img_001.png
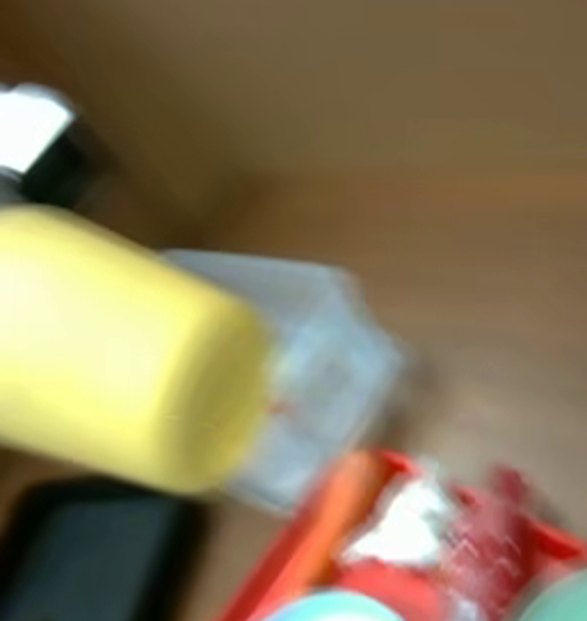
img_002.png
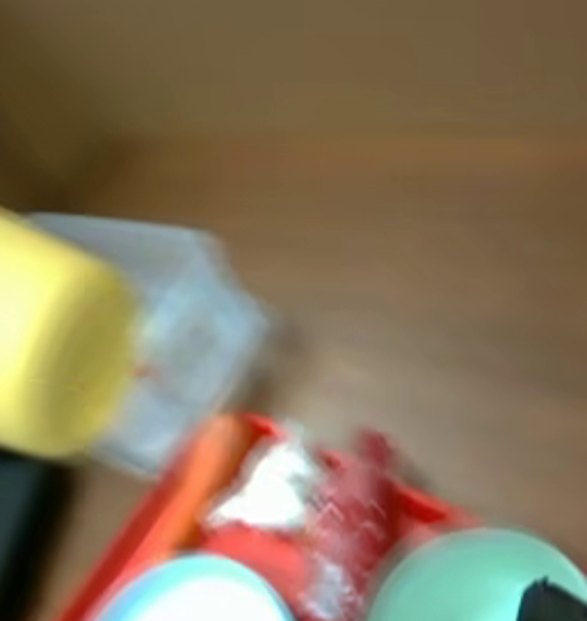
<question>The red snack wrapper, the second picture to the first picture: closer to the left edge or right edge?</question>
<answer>right edge</answer>
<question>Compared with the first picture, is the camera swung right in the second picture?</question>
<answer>yes</answer>
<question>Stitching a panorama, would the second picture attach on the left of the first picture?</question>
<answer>no</answer>
